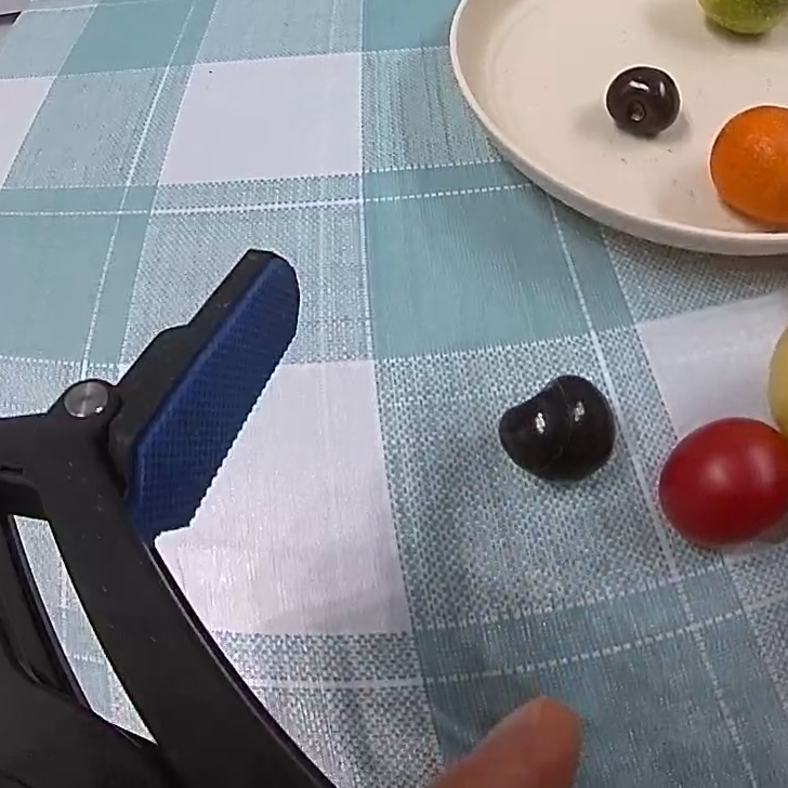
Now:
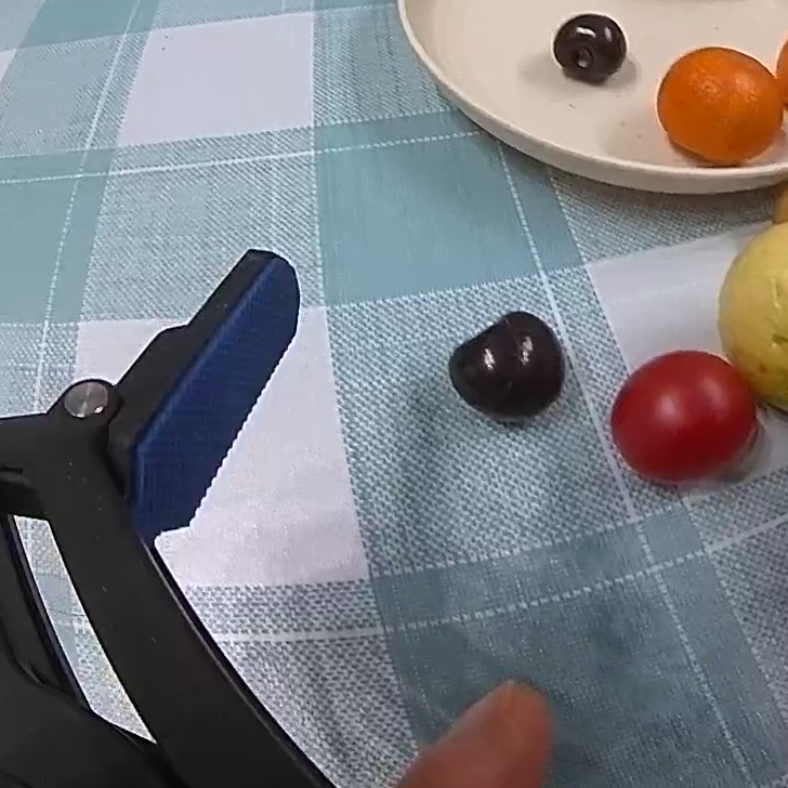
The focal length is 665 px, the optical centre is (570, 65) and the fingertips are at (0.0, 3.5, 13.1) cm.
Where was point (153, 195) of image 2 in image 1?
[195, 237]
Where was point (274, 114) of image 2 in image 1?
[321, 158]
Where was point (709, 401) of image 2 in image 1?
[756, 467]
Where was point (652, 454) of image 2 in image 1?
[696, 516]
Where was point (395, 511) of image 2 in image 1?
[440, 567]
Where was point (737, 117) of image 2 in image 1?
out of view
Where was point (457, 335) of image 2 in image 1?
[506, 393]
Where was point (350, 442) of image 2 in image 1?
[396, 497]
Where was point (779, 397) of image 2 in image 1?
out of view
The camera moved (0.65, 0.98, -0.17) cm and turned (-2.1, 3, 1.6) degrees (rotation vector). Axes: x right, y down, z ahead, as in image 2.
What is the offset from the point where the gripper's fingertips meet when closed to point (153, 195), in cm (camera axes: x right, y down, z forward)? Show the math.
Match in image 1: (195, 237)
Lens distortion: too large to triangulate
Estimated depth ≈ 17.9 cm
Right of the camera ≈ -13.3 cm
Down from the camera ≈ 4.1 cm
Offset = (right, down, depth) − fingertips = (-13.3, 4.1, 17.9) − (0.0, 3.5, 13.1) = (-13.3, 0.6, 4.8) cm
Between the fingers? no
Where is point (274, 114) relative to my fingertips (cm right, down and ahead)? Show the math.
Match in image 1: (321, 158)
Lens distortion: too large to triangulate
Estimated depth ≈ 21.5 cm
Right of the camera ≈ -10.3 cm
Down from the camera ≈ 1.7 cm
Offset = (right, down, depth) − fingertips = (-10.3, 1.7, 21.5) − (0.0, 3.5, 13.1) = (-10.3, -1.8, 8.4) cm
Between the fingers? no
